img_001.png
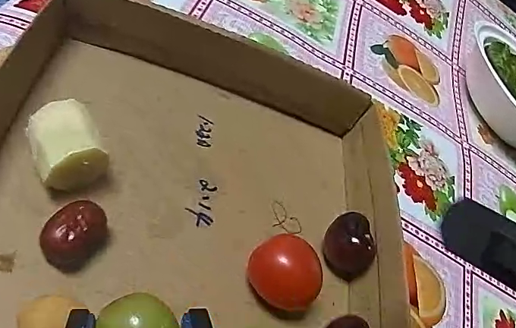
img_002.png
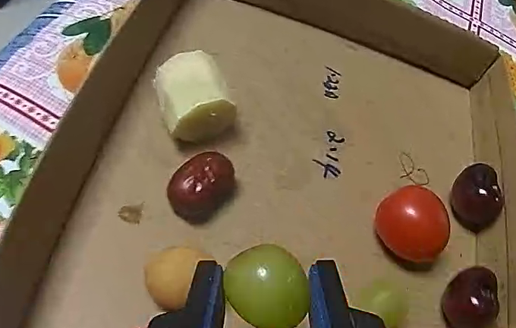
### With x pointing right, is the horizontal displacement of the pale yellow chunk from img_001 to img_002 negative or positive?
Positive.

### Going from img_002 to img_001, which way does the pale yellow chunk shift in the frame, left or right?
Left.

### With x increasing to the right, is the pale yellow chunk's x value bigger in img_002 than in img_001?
Yes.

